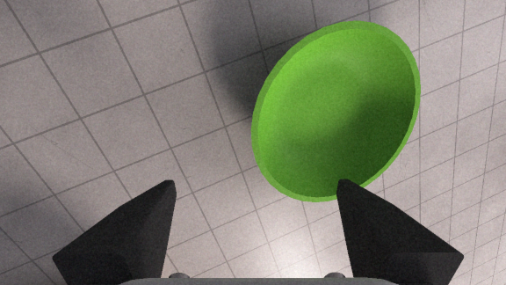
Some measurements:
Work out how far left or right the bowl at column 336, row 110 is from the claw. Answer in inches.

My estimate is 1.6 in right.

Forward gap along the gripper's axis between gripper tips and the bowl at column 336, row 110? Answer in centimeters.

Around 5.4 cm to go.

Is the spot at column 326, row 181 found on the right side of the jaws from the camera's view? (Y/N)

Y

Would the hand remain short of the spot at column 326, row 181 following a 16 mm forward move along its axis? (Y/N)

Y

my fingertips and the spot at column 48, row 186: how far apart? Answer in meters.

About 0.094 m.

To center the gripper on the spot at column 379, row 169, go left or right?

Pretty sure it's right.

